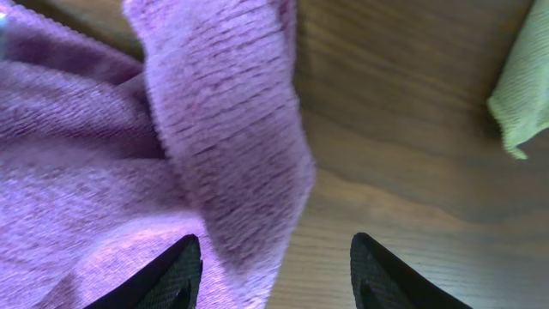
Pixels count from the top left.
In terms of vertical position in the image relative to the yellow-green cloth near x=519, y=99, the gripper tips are further down.
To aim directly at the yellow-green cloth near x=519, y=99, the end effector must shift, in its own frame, up.
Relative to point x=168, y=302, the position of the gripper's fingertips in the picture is higher.
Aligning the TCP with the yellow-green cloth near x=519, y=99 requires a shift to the right.
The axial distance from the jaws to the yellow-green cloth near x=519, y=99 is 8 centimetres.
